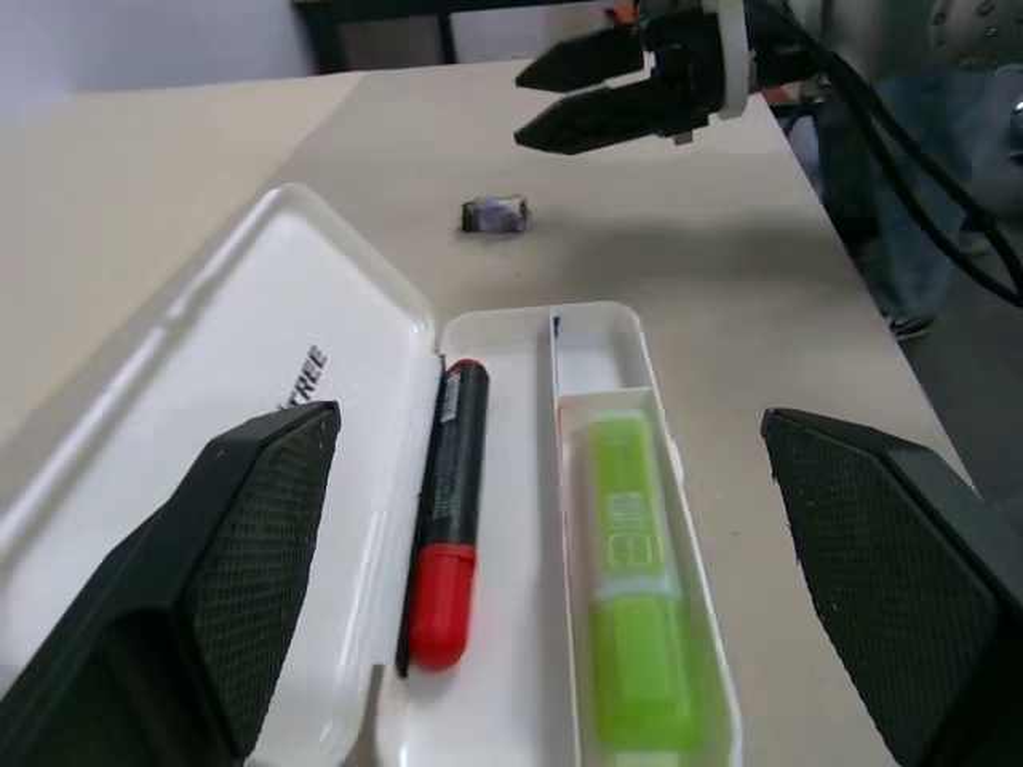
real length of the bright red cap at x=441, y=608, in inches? Around 1.3 inches.
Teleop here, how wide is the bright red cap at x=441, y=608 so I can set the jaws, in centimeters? Around 1.5 centimeters.
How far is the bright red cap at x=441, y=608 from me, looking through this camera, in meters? Around 0.172 meters.
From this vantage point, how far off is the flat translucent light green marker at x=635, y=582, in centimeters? Around 17.2 centimeters.
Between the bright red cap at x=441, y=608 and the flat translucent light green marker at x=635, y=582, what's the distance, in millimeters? Around 53 millimeters.
